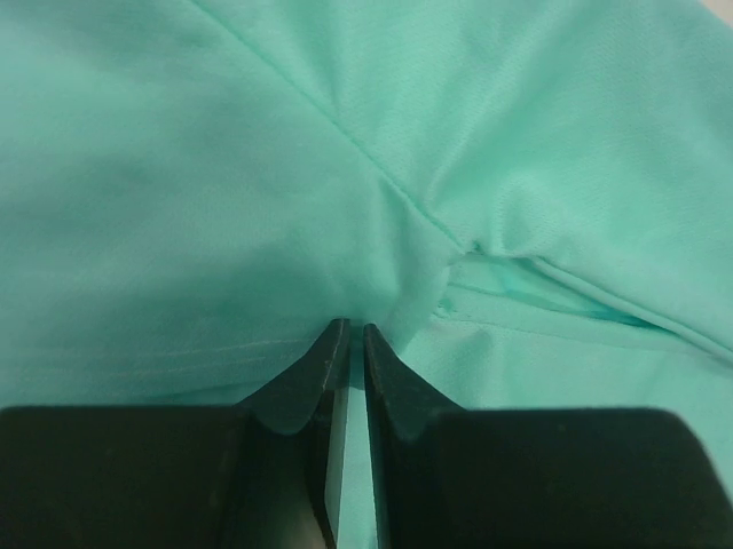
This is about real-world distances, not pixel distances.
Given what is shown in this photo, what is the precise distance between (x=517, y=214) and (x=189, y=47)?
0.11 m

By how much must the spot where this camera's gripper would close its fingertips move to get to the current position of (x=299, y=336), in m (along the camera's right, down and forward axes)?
(-0.018, 0.002, 0.003)

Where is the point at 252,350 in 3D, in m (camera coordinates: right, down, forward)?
(-0.035, 0.024, 0.150)

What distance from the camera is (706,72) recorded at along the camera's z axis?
157mm

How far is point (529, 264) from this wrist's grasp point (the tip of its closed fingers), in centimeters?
6.9

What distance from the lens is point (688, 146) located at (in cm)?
16.5

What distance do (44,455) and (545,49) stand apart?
0.539 feet

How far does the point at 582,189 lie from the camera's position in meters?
0.16

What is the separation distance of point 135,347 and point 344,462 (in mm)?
81

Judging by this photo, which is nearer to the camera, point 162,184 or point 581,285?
point 162,184

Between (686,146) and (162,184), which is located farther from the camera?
(686,146)

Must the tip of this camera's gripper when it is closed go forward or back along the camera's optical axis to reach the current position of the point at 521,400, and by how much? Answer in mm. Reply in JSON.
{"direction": "forward", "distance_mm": 26}

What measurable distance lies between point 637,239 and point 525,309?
0.05 metres

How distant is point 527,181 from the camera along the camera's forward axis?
15.2cm

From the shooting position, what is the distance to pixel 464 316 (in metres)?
0.16

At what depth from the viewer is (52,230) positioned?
0.418 feet

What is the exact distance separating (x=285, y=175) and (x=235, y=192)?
1.6 centimetres

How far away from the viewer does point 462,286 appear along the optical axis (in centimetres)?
16.2

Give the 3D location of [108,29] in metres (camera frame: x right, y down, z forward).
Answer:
(-0.066, -0.066, 0.117)

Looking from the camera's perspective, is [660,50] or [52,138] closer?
[52,138]

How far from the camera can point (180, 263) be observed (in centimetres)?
13.7

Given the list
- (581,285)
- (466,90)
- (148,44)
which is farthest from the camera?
(581,285)

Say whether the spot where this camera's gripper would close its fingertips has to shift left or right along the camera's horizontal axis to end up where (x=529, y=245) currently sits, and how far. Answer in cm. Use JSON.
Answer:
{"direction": "right", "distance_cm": 6.0}

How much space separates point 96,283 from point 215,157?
5.2cm

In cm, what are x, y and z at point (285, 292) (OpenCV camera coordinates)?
(-2.3, 0.4, 14.7)

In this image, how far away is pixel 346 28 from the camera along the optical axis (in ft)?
0.42

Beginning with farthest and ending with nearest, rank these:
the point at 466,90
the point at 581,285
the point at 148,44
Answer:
the point at 581,285
the point at 466,90
the point at 148,44
